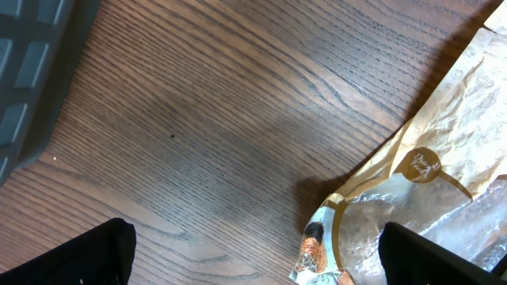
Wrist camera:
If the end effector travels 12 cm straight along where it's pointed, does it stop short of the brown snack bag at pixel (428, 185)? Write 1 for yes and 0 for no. 0
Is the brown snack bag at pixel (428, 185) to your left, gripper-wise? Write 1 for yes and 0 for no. 0
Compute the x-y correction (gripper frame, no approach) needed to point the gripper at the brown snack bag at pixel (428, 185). right 10.9 cm, then down 2.2 cm
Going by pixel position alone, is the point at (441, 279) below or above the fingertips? below
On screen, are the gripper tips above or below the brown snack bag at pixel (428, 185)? below
